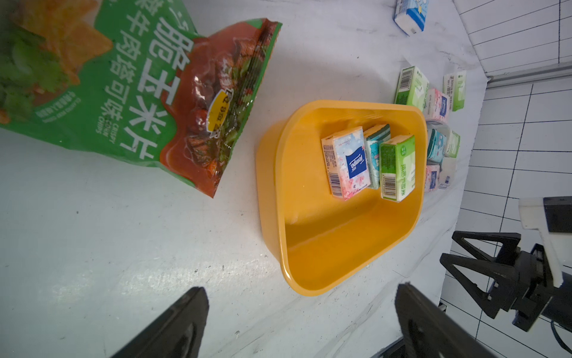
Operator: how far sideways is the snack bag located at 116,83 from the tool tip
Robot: For the fingers to line up with the snack bag located at 116,83, the hand should shift 9.1cm left.
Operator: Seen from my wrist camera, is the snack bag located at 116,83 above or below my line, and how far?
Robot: In the wrist view, the vertical jog that puts the tool tip in line with the snack bag located at 116,83 is 8.3cm up.
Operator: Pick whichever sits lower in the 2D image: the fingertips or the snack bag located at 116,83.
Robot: In the 2D image, the fingertips appear lower than the snack bag located at 116,83.
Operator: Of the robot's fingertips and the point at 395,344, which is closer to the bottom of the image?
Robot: The point at 395,344 is closer to the bottom edge than the robot's fingertips.
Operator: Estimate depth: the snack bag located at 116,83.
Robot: As far as I can tell, the snack bag located at 116,83 is 10.1cm from the camera.
